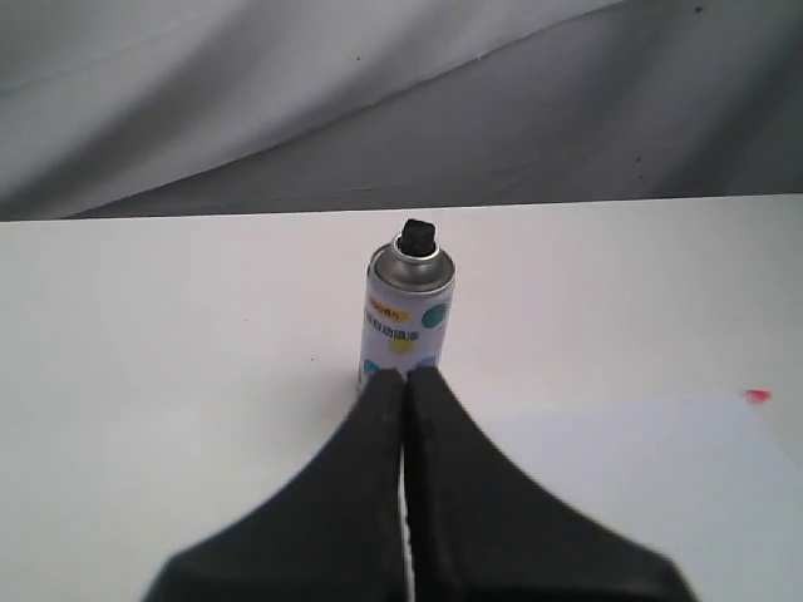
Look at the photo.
| width (the black nozzle at (417, 243)) | 2 centimeters |
| farther item, the spray can vs the paper | the paper |
| viewer distance to the black nozzle at (417, 243) | 38 centimeters |
